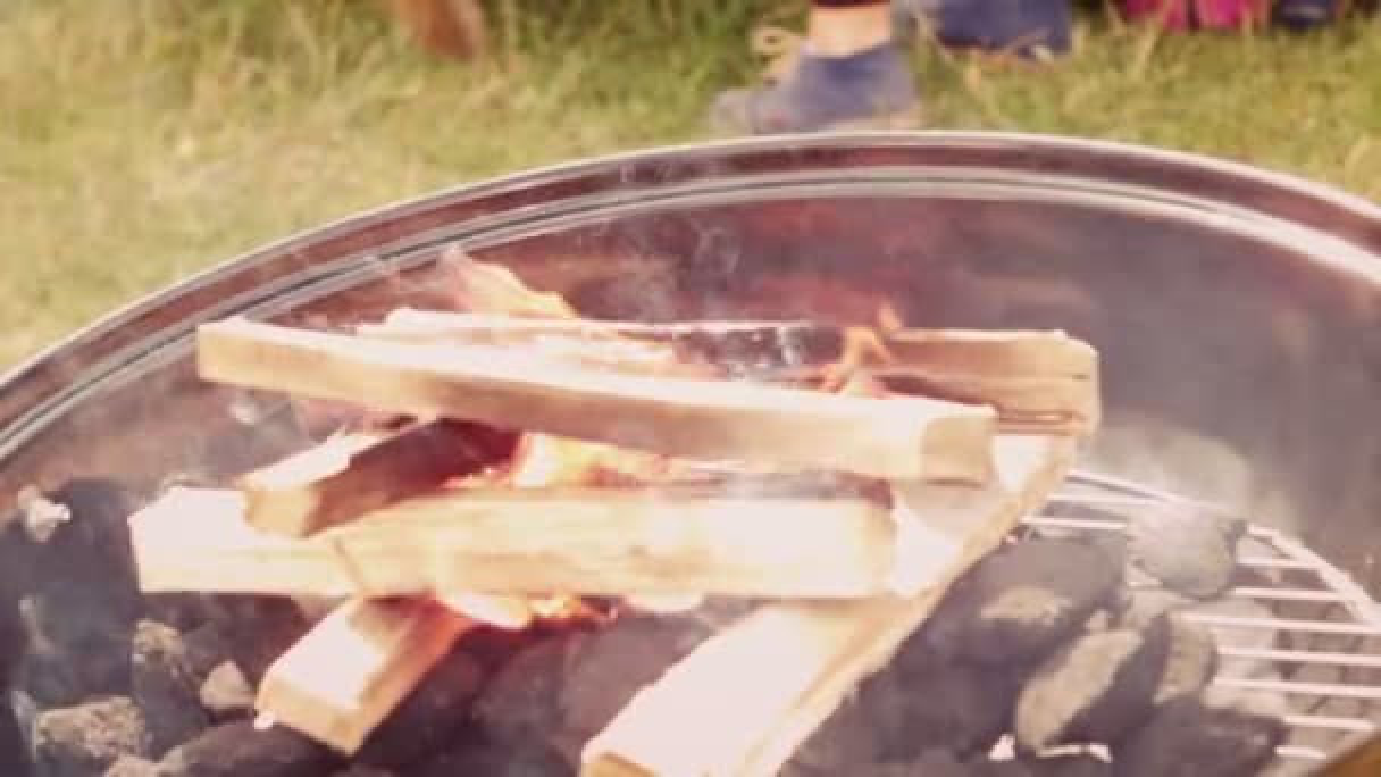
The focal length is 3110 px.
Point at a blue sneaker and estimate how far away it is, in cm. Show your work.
Location: (825, 96)
Endpoints: (709, 117), (914, 82)
Apparent span = √((914 − 709)² + (117 − 82)²) = 208 px
Physical span ≈ 22.0 cm
Depth = focal length × physical span ÷ apparent span = 3110 × 22.0 ÷ 208 = 328.9 cm
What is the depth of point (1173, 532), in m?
2.111
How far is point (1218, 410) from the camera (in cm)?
220.4
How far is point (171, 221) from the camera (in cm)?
342.6
